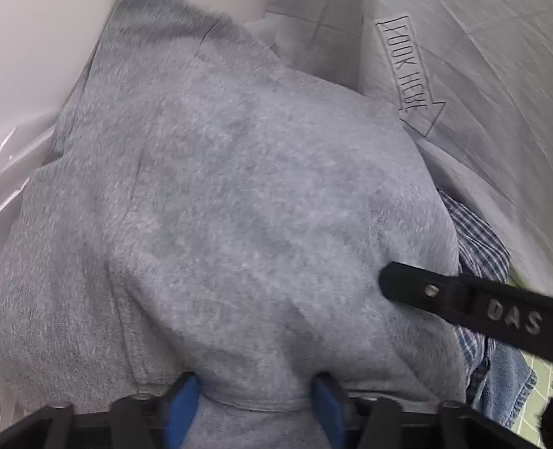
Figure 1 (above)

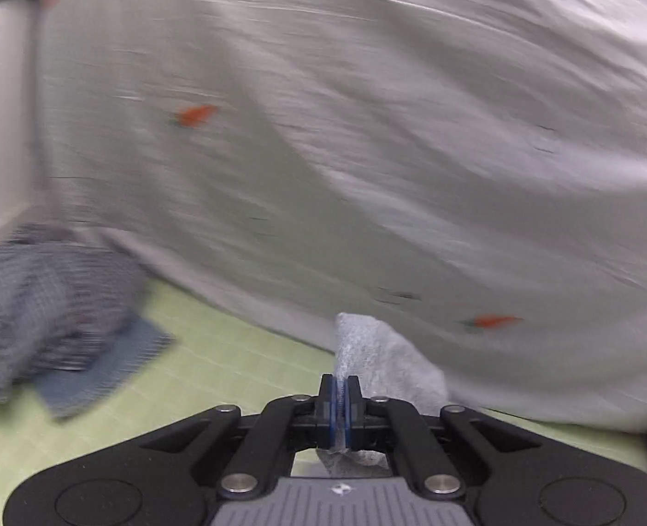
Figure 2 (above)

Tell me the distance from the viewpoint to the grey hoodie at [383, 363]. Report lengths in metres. 0.156
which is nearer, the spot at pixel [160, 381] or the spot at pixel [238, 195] spot at pixel [160, 381]
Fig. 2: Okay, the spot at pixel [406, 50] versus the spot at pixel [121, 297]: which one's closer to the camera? spot at pixel [406, 50]
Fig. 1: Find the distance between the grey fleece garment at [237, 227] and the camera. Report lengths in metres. 0.146
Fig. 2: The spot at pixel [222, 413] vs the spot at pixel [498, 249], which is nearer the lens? spot at pixel [222, 413]
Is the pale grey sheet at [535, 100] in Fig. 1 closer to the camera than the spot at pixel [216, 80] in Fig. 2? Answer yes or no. Yes
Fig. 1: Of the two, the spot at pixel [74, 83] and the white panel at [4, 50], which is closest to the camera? white panel at [4, 50]
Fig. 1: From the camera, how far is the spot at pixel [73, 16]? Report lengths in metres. 0.207
